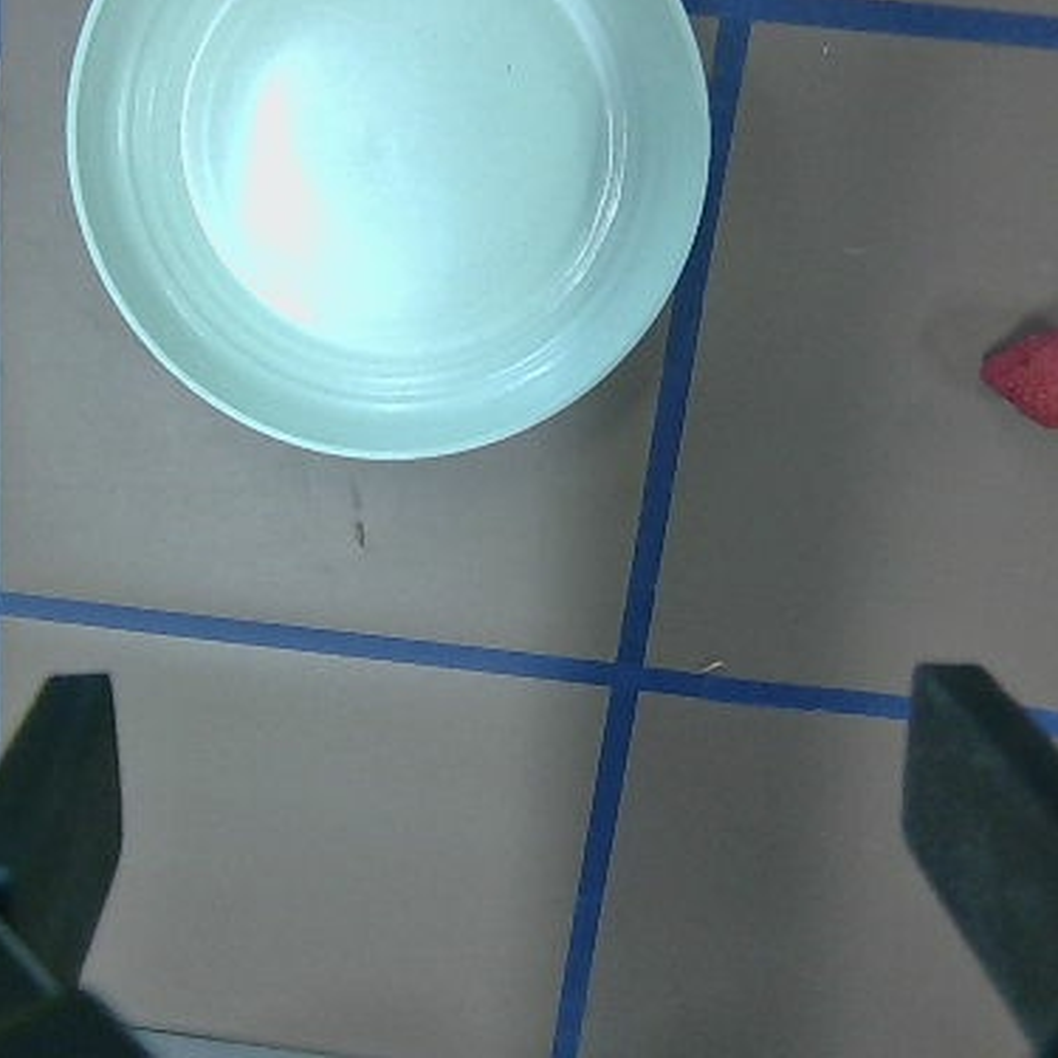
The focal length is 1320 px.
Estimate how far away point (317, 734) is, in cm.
49.9
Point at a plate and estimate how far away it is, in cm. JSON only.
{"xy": [387, 134], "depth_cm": 42.4}
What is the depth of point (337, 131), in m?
0.424
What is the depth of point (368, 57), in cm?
41.7
